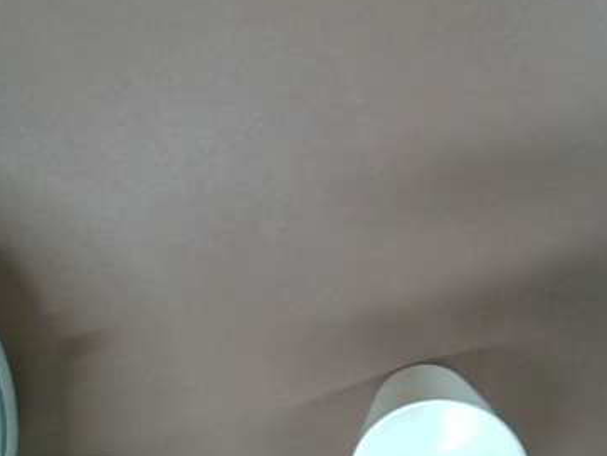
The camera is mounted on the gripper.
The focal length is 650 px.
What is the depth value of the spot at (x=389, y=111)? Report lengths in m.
0.338
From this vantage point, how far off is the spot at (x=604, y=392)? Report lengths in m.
0.339
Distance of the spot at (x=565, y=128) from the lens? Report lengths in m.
0.329
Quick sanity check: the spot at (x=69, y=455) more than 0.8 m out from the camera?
No
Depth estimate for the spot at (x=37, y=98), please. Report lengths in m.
0.357
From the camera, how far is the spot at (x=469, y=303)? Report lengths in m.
0.342
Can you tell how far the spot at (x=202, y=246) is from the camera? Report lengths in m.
0.355
